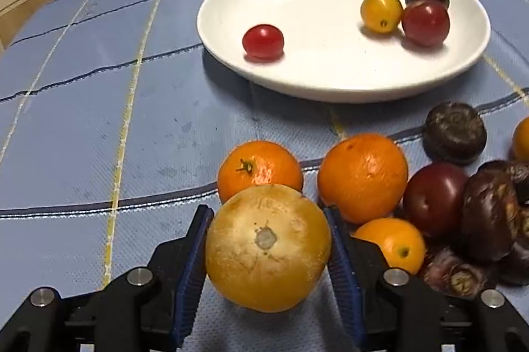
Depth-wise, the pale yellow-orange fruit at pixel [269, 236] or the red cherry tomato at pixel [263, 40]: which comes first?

the pale yellow-orange fruit

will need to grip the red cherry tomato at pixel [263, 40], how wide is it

around 3.1cm

